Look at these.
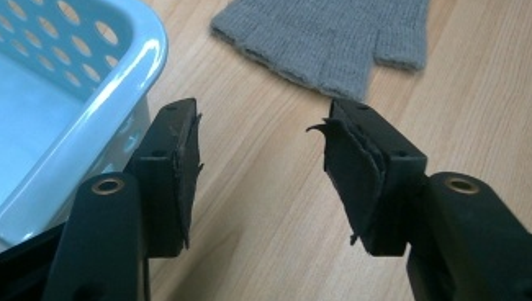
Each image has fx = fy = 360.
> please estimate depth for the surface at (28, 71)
It's roughly 16.4 cm from the lens.
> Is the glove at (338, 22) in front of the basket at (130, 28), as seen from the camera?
nope
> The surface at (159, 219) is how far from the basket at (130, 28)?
Roughly 5.2 cm.
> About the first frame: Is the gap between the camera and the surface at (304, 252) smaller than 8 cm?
nope
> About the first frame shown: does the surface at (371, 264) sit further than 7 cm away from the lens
yep
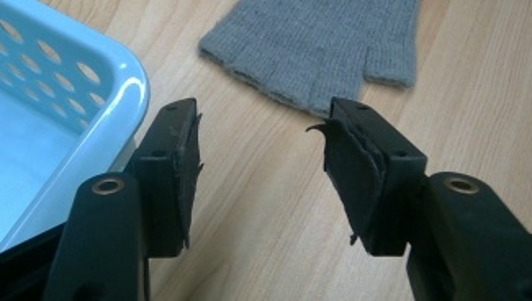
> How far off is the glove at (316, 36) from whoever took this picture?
Maybe 21.0 cm.
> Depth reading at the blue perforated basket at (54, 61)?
Its depth is about 10.6 cm.
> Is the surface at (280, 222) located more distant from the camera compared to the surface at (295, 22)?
nope
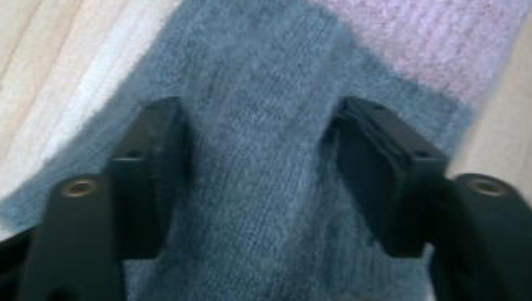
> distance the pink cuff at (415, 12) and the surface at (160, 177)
Just about 10.1 cm.
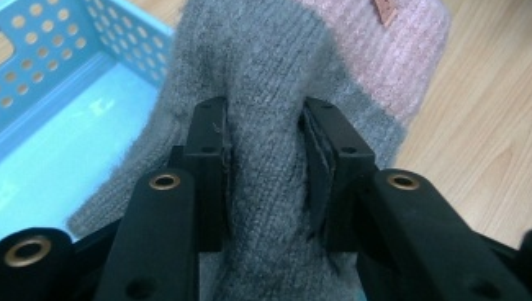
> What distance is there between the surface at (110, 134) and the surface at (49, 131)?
Approximately 5.0 cm.
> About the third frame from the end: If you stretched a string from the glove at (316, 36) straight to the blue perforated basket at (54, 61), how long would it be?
~14.7 cm
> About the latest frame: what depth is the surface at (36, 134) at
Somewhere near 27.0 cm.
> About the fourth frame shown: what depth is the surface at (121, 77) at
About 29.8 cm from the camera.
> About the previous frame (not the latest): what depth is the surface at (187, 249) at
It's about 9.5 cm away.
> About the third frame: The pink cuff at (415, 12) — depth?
Looks like 12.1 cm.
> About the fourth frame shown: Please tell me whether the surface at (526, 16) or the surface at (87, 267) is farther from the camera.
the surface at (526, 16)
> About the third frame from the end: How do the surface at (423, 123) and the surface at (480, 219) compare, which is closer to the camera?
The surface at (480, 219).
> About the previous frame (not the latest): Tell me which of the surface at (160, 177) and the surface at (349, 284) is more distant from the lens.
the surface at (349, 284)
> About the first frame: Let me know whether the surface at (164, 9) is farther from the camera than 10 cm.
yep
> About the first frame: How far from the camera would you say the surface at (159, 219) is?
Depth: 7.9 cm.
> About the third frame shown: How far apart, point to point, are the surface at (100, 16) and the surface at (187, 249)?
Somewhere around 8.8 cm.
